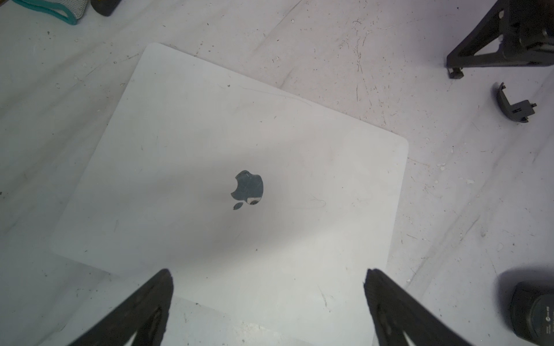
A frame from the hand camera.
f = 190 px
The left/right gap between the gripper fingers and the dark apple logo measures 2.3cm left.
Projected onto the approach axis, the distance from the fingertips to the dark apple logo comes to 10.1cm.
